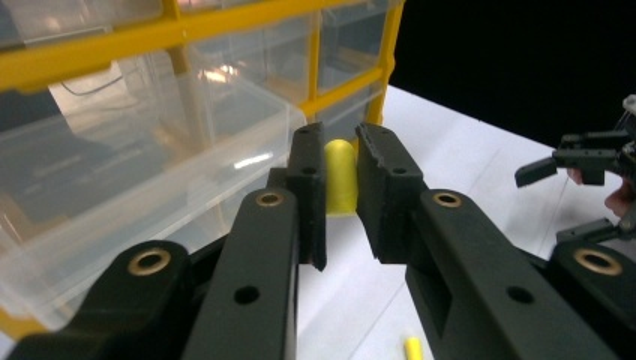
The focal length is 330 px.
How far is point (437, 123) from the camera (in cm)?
53.4
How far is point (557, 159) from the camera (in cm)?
33.7
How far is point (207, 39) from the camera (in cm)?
19.5
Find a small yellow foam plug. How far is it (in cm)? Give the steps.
Pixel: (338, 149)
Edges: (340, 140), (343, 214)
Apparent size = sqrt((343 - 340)^2 + (214 - 140)^2) = 74 px
Real size ≈ 2.4 cm
Depth = focal length * real size / apparent size = 330 * 2.4 / 74 = 10.7 cm
